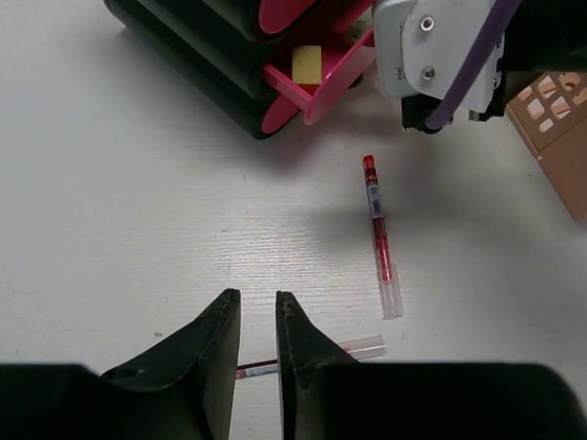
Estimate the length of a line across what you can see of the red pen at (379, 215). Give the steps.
Physical span ≈ 14.2 cm
Endpoints: (371, 156), (394, 317)
Span in pixels = √((394 - 371)² + (317 - 156)²) = 163 px
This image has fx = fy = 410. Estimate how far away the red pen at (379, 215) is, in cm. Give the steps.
Depth = focal length · physical span / span in pixels = 410 · 14.2 / 163 = 35.7 cm
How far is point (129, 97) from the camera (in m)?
0.382
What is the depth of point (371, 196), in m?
0.354
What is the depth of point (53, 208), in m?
0.358
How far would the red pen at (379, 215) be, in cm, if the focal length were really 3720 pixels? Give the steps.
Depth = focal length · physical span / span in pixels = 3720 · 14.2 / 163 = 324.1 cm
